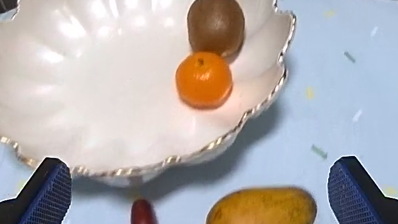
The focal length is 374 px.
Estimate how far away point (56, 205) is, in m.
0.097
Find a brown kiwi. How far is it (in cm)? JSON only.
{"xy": [215, 24], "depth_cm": 32.4}
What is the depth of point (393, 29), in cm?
36.6
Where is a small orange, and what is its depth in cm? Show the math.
Pixel: (203, 81)
Edges: (204, 52), (204, 110)
Apparent size = 110 − 52 = 58 px
Actual size ≈ 4.8 cm
Distance from the camera = focal length × actual size ÷ apparent size = 374 × 4.8 ÷ 58 = 31.0 cm
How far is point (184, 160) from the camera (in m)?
0.227
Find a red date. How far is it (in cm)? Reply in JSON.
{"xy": [144, 220], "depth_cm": 24.0}
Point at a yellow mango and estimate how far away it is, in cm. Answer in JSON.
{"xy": [261, 222], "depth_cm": 21.4}
